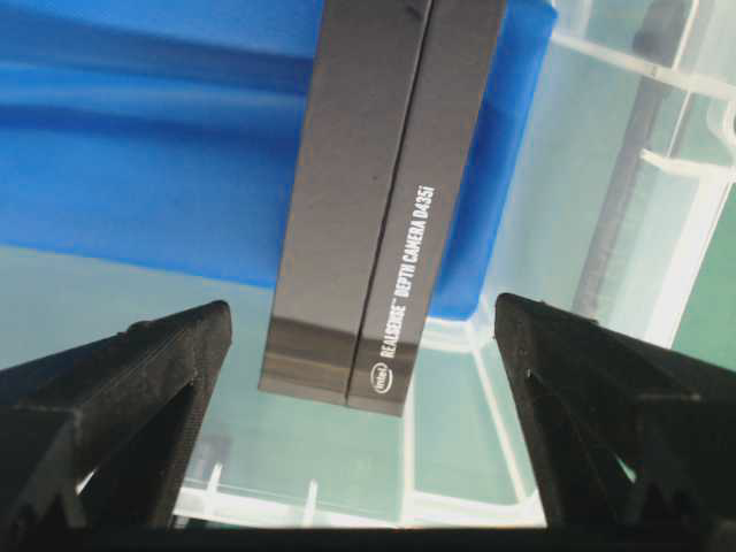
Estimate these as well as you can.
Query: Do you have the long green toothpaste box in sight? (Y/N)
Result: N.
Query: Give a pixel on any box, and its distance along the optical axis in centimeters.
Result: [375, 196], 24cm
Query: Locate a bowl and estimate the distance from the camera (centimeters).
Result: This image doesn't seem to have a bowl in it.
